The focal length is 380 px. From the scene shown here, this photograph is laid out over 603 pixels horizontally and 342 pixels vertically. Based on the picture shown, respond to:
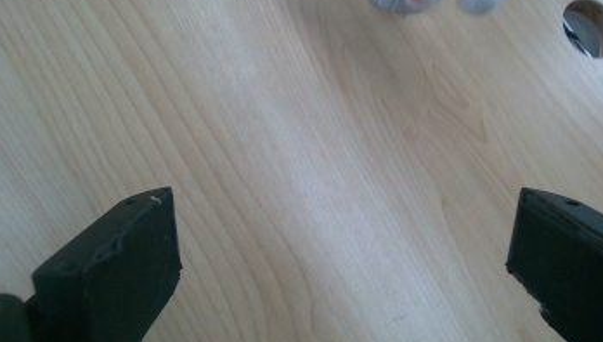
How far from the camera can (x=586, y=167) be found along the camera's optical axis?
9.97 inches

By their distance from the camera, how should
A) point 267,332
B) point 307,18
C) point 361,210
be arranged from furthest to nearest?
point 307,18, point 361,210, point 267,332

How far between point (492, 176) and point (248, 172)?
157 mm

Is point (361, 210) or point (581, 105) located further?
point (581, 105)

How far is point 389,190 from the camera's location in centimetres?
23.0

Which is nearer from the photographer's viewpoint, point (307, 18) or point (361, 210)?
point (361, 210)

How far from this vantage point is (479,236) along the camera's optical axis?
23.2cm

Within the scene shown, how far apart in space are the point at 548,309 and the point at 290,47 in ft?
0.67

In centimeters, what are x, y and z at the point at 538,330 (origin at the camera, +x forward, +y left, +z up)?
(22.5, -14.6, -9.9)

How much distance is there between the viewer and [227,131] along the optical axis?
0.22 m

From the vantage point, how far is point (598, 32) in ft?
0.97

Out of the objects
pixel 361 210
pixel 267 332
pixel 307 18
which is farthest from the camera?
pixel 307 18

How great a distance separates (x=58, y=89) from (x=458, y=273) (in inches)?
10.12

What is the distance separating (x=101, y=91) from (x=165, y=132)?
44 millimetres

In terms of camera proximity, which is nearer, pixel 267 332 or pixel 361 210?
pixel 267 332

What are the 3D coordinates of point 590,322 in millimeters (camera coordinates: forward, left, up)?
(69, -55, -28)

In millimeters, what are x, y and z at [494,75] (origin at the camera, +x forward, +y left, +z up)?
(258, -133, 66)

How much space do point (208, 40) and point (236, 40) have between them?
17mm

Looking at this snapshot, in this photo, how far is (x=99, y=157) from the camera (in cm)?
21.1

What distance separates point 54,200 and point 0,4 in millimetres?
119

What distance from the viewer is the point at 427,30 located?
0.26 m

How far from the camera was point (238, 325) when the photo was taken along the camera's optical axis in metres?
0.20

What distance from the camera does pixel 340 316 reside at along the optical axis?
0.692 feet
